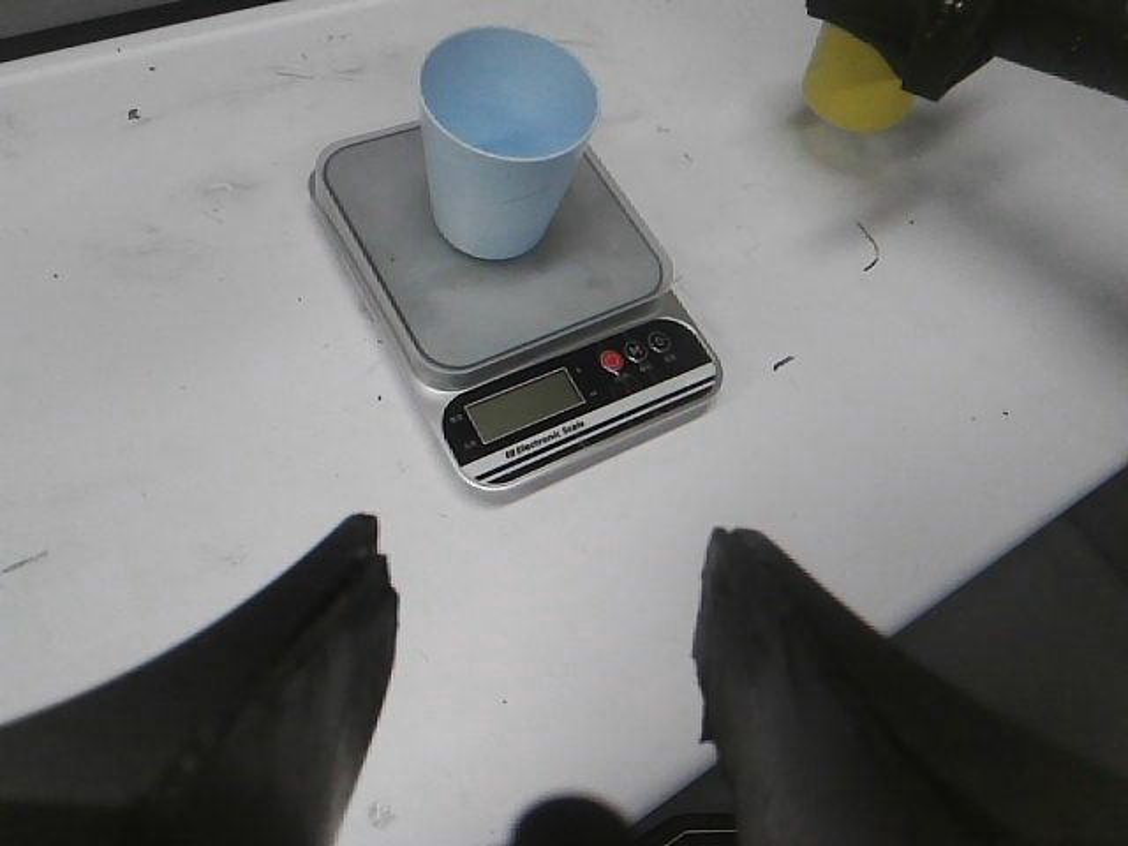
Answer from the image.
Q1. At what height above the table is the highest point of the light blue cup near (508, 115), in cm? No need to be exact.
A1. 12 centimeters

